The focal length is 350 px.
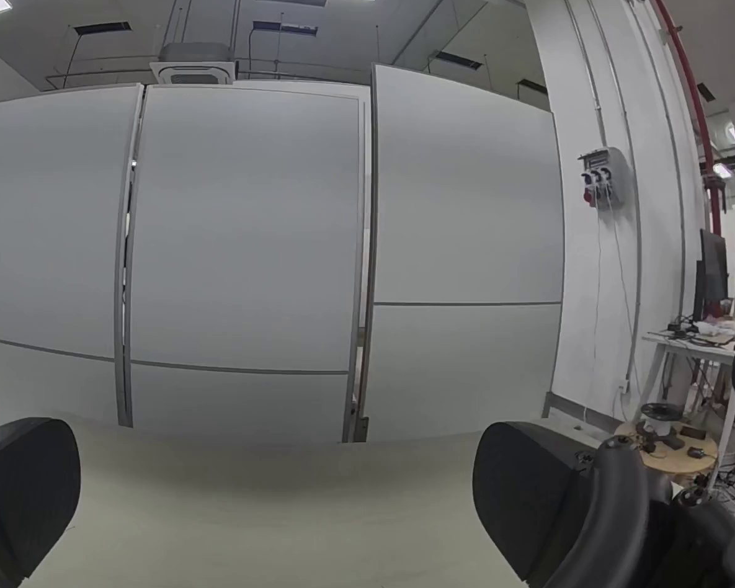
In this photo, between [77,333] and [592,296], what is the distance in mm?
3093

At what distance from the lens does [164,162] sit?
1.198 meters

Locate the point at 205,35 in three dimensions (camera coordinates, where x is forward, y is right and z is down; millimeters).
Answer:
(4974, -2856, -4985)

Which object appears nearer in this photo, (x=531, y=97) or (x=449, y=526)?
(x=449, y=526)

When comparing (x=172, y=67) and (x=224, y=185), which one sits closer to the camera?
(x=224, y=185)

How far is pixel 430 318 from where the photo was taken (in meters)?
1.603

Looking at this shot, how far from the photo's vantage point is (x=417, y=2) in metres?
4.694

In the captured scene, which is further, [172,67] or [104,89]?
[172,67]

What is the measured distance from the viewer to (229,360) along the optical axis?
1356 millimetres

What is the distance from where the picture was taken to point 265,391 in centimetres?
141.2

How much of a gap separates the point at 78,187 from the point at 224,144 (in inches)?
26.77

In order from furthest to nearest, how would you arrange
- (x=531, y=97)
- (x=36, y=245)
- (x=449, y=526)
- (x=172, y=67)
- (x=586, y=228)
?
(x=531, y=97) > (x=172, y=67) > (x=586, y=228) > (x=36, y=245) > (x=449, y=526)

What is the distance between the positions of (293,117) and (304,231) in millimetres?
504

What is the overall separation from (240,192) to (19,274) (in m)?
1.102

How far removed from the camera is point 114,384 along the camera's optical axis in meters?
1.201

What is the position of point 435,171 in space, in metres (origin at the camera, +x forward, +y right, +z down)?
(1.560, 0.329, -0.551)

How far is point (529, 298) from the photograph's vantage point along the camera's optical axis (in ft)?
5.920

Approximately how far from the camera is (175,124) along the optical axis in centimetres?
119.4

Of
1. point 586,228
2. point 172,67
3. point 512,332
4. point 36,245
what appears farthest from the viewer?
point 172,67

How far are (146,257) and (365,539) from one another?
1253mm

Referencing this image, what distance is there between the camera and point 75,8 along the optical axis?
10.336 ft

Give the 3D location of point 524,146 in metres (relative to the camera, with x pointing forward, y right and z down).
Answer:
(1.744, 0.905, -0.770)

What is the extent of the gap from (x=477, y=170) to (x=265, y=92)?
1.072 m
